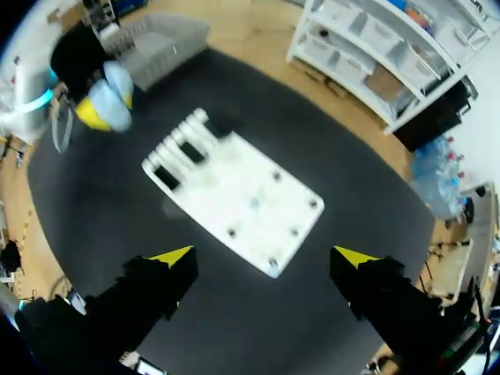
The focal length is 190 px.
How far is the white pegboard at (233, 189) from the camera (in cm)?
32.3
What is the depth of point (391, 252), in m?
0.338
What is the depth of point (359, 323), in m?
0.284
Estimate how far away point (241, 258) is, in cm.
27.9
